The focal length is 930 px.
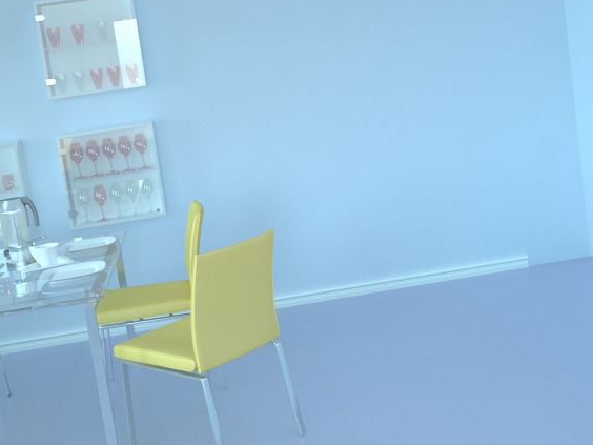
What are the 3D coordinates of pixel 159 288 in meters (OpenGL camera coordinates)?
(-0.56, -0.27, -3.83)

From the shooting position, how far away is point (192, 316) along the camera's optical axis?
2.83 metres

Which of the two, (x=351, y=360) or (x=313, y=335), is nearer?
(x=351, y=360)

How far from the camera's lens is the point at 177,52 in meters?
4.44

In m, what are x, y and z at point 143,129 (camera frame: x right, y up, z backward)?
(-0.72, 0.43, -4.33)

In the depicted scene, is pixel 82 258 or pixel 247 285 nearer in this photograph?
pixel 247 285

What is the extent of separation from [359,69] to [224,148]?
77cm

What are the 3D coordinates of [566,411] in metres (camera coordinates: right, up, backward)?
(0.86, -0.60, -3.04)

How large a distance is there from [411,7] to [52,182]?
6.40ft

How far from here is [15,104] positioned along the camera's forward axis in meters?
4.39

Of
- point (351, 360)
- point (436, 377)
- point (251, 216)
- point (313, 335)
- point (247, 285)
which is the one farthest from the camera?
point (251, 216)

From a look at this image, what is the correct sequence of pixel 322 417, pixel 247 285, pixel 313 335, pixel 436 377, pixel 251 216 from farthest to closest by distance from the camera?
1. pixel 251 216
2. pixel 313 335
3. pixel 436 377
4. pixel 322 417
5. pixel 247 285

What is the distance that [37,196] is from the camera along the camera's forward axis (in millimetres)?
4475

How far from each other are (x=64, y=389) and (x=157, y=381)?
40 centimetres

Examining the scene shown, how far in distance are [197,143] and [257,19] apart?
669mm

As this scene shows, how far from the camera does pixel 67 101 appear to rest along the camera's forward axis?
4419 millimetres

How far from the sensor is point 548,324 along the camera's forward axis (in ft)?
12.8

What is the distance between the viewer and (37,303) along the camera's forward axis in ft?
9.55

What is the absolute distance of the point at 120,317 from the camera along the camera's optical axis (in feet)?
11.6

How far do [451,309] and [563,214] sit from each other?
3.14 feet

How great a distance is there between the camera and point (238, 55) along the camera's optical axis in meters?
4.48

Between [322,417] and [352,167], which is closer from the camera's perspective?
[322,417]

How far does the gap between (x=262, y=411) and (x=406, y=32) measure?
211 centimetres
